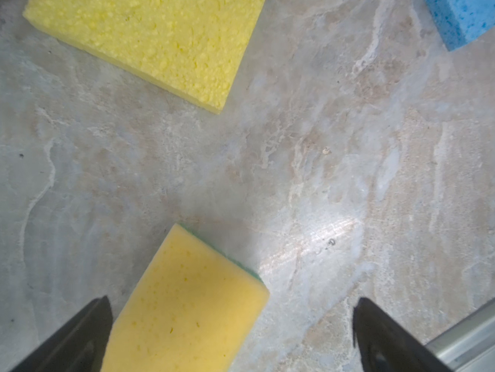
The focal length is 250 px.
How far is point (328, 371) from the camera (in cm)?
17.8
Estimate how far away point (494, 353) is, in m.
0.196
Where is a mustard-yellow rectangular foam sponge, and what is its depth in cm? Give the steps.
Location: (182, 325)
Opposite edges: (128, 300), (231, 361)
Size in the image = √((231 − 128)² + (361 − 300)²) = 120 px
Real size ≈ 6.9 cm
Distance from the camera = focal length × real size ÷ size in the image = 250 × 6.9 ÷ 120 = 14.4 cm
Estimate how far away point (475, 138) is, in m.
0.197
